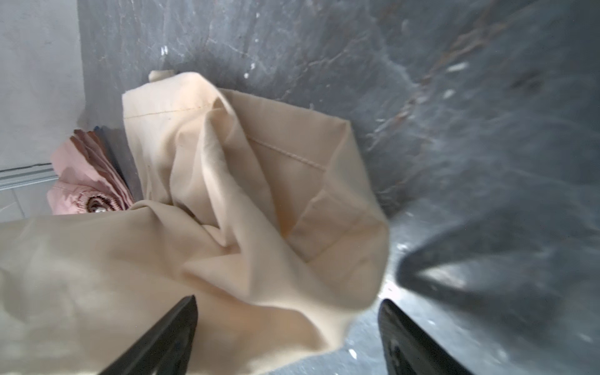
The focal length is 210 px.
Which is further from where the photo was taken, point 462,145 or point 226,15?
point 226,15

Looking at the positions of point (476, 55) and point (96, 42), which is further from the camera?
point (96, 42)

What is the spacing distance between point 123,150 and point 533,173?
18.24 inches

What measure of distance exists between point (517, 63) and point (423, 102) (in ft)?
0.075

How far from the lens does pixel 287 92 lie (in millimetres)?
111

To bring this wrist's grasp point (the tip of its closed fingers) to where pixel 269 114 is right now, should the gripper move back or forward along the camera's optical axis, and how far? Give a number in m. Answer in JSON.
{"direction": "forward", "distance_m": 0.023}

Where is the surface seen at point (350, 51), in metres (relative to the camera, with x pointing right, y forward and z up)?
(0.025, 0.086, 0.052)

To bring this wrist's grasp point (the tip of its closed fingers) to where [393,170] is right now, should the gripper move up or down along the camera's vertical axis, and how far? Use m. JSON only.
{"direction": "up", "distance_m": 0.057}

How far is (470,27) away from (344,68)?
4.0 centimetres

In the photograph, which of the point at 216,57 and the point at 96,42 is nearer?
the point at 216,57

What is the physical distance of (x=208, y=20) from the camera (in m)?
0.134

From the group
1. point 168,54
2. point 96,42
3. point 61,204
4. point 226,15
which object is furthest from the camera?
point 61,204

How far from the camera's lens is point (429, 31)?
0.225 ft

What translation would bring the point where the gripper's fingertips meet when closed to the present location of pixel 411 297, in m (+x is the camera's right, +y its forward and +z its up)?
(0.059, 0.004, 0.003)

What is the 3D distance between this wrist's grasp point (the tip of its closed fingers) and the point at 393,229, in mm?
58

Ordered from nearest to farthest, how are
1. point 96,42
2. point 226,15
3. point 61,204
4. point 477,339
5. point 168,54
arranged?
point 477,339 → point 226,15 → point 168,54 → point 96,42 → point 61,204

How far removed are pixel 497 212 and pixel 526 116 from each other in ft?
0.094

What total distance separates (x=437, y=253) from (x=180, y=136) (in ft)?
0.578

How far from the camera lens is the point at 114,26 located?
0.235 m

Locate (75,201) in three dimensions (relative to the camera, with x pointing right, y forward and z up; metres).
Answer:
(-0.394, 0.390, -0.023)

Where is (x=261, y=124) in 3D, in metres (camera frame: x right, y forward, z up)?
(-0.016, 0.122, 0.034)

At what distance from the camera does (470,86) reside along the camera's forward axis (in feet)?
0.217

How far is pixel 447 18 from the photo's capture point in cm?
6.5

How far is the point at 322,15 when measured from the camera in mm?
89

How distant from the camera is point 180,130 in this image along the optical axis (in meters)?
0.163

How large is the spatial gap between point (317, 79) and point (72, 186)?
53.4cm

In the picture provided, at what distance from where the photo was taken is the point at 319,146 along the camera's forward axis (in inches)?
4.10
